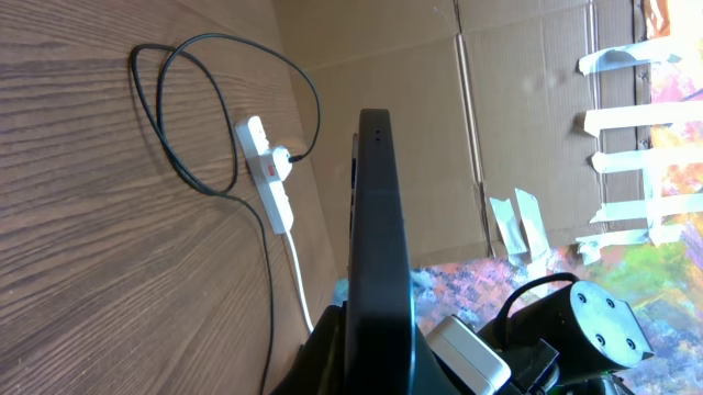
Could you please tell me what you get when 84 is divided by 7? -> It is 12.
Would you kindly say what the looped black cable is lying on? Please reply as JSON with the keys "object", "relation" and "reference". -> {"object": "black cable", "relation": "on", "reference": "brown wood-grain surface"}
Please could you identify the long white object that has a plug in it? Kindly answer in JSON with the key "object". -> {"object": "power strip"}
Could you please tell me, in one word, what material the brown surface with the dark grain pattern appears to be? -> Wood
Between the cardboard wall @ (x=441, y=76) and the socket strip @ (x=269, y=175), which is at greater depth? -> The more distant is the cardboard wall.
